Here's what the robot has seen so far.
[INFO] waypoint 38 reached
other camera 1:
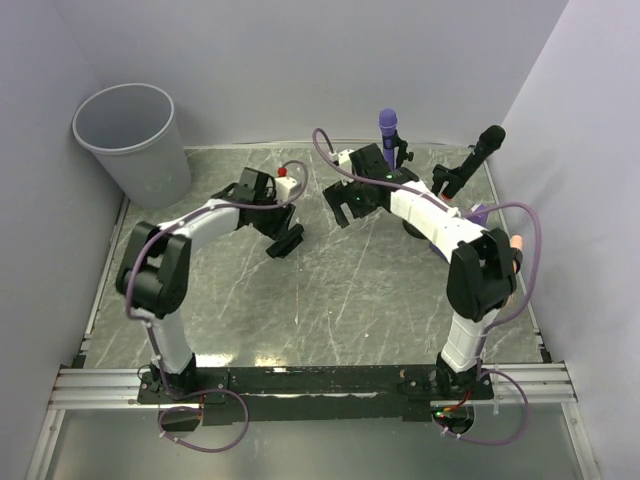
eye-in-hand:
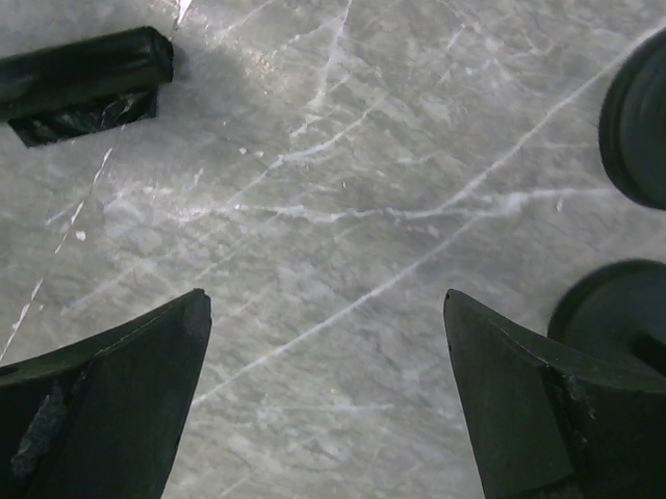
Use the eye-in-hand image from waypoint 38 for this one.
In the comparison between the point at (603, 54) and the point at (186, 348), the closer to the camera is the point at (186, 348).
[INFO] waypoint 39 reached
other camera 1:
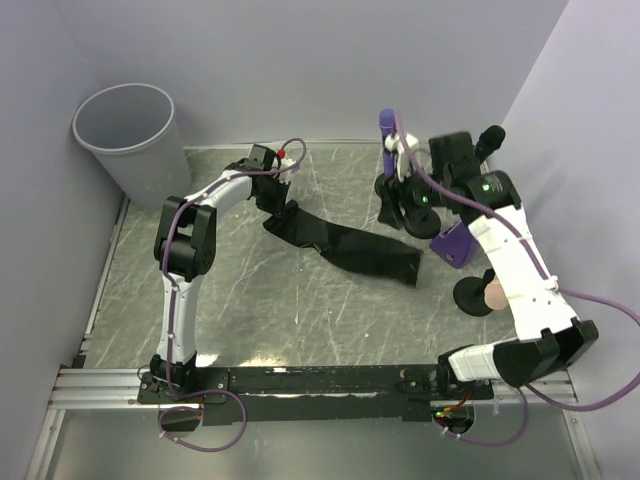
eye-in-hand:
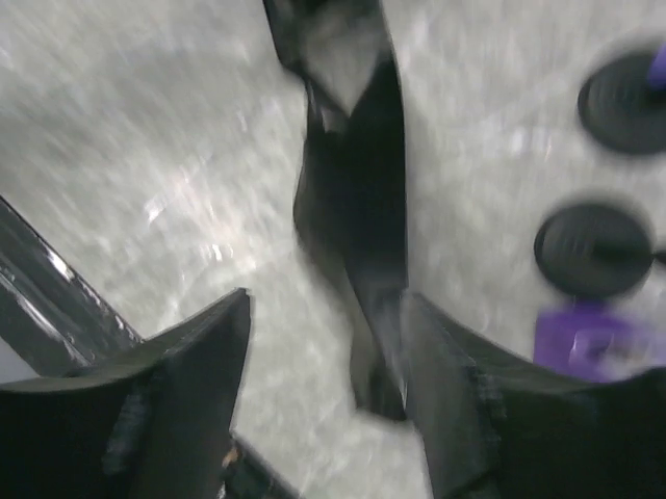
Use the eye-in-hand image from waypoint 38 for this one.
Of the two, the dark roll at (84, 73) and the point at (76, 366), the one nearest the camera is the point at (76, 366).
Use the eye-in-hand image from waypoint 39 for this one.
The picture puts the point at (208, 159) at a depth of 440 millimetres.
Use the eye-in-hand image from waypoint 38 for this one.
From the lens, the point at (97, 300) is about 278 millimetres away.
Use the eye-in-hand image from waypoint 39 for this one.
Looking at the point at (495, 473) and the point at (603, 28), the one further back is the point at (603, 28).
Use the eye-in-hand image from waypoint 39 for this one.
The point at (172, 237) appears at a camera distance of 449 millimetres.
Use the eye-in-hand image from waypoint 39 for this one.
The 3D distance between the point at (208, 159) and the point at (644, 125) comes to 433 millimetres.
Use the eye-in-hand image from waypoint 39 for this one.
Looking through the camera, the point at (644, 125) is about 380 millimetres away.
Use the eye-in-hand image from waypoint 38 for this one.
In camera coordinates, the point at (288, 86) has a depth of 246 millimetres.
